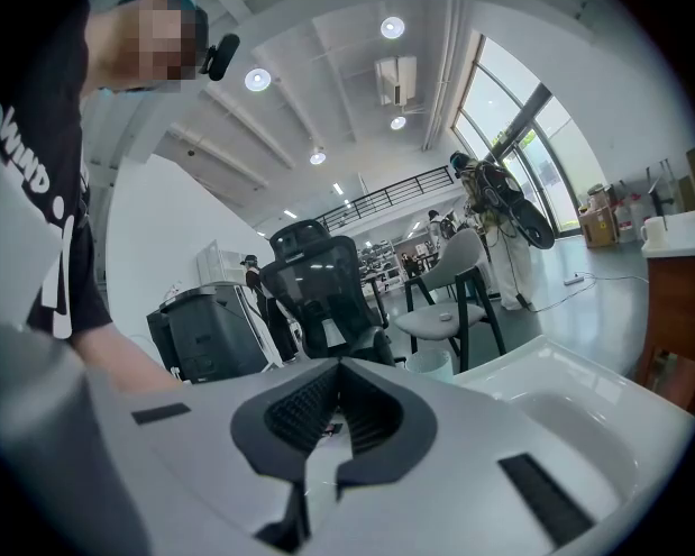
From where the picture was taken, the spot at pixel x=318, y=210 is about 21.3 feet away.
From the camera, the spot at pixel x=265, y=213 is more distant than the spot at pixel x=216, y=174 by 6.1 feet.
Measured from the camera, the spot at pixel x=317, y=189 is 19.5 feet away.
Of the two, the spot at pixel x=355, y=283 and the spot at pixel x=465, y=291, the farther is the spot at pixel x=355, y=283.
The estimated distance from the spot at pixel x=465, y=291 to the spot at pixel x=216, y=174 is 23.9 feet.
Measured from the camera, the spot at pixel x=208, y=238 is 7.6 feet away.
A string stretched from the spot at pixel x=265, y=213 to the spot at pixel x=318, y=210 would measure 7.2 feet.
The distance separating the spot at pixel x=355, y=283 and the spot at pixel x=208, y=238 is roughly 9.5 feet.
